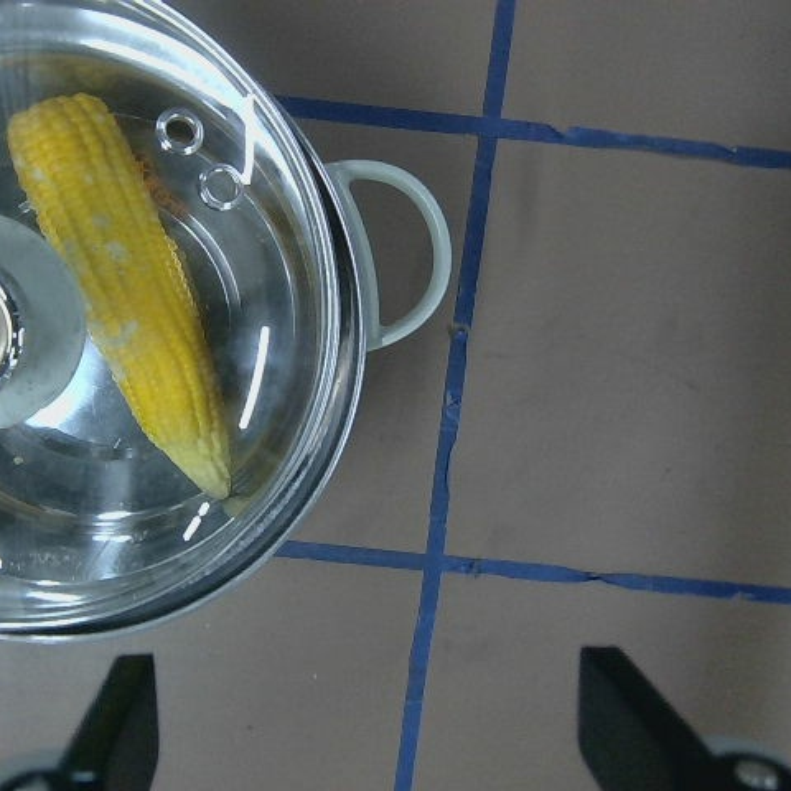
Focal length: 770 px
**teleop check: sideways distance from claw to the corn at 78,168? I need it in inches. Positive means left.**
+4

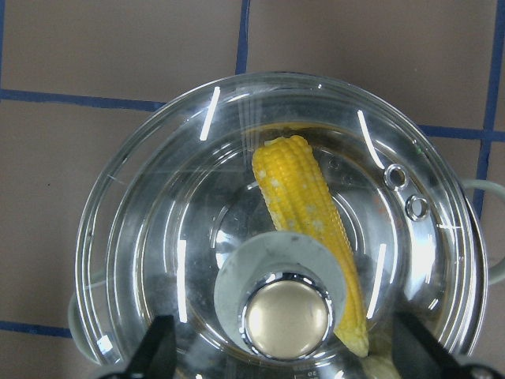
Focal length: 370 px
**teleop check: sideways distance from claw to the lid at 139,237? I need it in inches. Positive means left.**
+3

